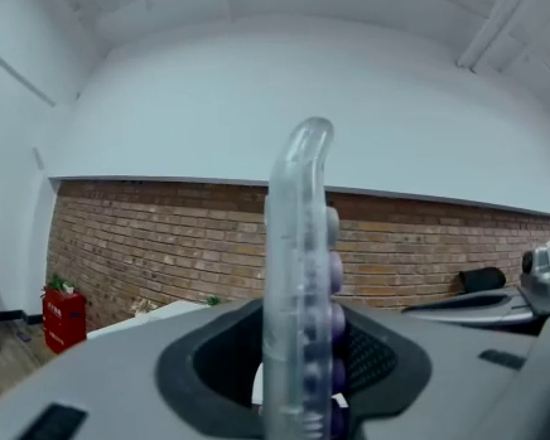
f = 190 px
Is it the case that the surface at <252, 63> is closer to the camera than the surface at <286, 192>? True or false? false
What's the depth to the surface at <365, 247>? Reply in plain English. The camera is 0.939m from the surface at <365, 247>.
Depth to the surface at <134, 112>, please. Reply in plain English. Its depth is about 1.077m.
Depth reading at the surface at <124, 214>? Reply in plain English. Estimated at 1.117m.
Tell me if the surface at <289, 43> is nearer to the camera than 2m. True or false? true
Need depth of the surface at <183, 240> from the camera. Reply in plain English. 1.043m.
